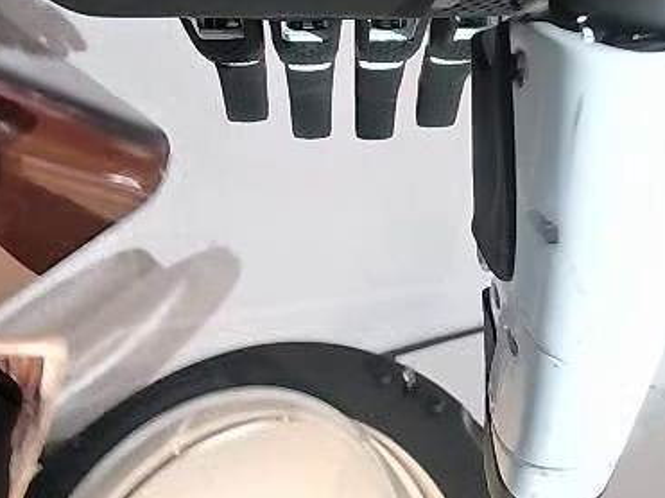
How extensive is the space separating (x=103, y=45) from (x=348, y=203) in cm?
49.5

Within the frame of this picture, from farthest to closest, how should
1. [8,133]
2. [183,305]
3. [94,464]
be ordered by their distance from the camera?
[183,305], [94,464], [8,133]

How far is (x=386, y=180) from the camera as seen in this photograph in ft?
3.43

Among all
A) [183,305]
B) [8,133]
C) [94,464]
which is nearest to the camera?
[8,133]

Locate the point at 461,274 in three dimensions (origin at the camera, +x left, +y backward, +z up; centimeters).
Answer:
(-30.8, -138.4, -6.0)

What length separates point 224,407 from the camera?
0.46 metres

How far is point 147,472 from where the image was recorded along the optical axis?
19.15 inches

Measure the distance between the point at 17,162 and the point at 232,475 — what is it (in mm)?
325

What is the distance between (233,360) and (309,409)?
0.478ft

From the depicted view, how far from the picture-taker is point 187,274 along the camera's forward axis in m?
0.81

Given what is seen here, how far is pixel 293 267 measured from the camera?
95.6 cm

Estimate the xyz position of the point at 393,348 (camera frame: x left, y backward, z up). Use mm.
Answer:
(-131, -1272, -211)

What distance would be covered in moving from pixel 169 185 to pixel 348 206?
35.4cm

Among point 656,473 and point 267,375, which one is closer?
point 267,375

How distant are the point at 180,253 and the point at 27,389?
52.1cm

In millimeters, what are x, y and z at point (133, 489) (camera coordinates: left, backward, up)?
(158, -489, -189)

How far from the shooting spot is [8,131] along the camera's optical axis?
27.9cm

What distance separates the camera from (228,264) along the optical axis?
2.803 ft

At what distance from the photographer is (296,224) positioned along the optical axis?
92.3 centimetres

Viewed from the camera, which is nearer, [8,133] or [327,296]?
[8,133]

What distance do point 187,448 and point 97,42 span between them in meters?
0.42

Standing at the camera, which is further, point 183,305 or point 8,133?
point 183,305

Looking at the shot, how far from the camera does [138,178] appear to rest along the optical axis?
12.93 inches
